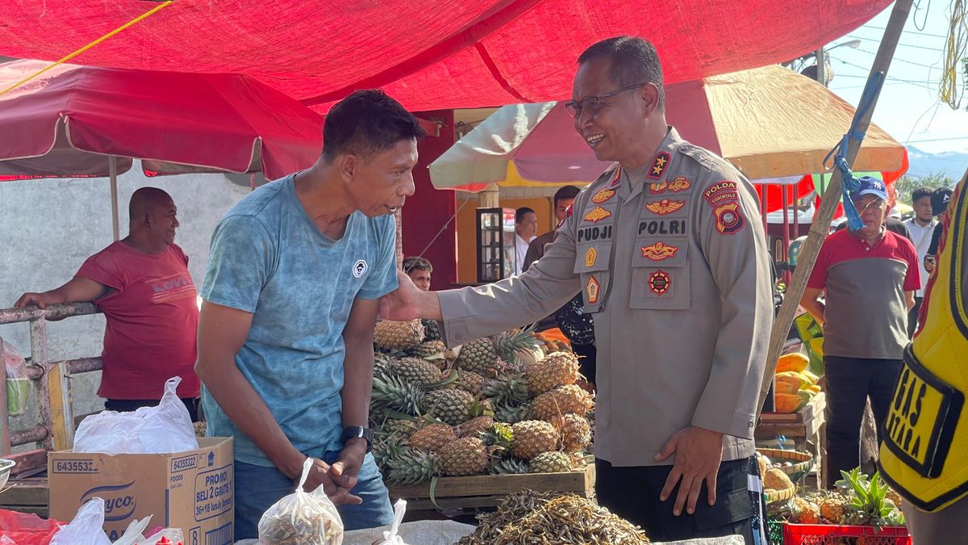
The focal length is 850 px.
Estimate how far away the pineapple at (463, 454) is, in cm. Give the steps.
Edges: (438, 455), (489, 455)
Physical size ≈ 26.5 cm
Size in the image = 489 - 438 = 51 px
Depth = focal length × physical size / size in the image = 850 × 26.5 / 51 = 441.7 cm
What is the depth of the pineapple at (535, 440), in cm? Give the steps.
Edges: (512, 439), (558, 439)
Physical size ≈ 25.3 cm
Size in the image = 558 - 512 = 46 px
Depth = focal length × physical size / size in the image = 850 × 25.3 / 46 = 467.5 cm
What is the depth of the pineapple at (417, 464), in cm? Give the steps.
Edges: (388, 466), (441, 466)
Physical size ≈ 27.7 cm
Size in the image = 441 - 388 = 53 px
Depth = focal length × physical size / size in the image = 850 × 27.7 / 53 = 444.2 cm
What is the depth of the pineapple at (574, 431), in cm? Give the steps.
Edges: (553, 425), (590, 425)
Physical size ≈ 21.7 cm
Size in the image = 590 - 553 = 37 px
Depth = focal length × physical size / size in the image = 850 × 21.7 / 37 = 498.5 cm
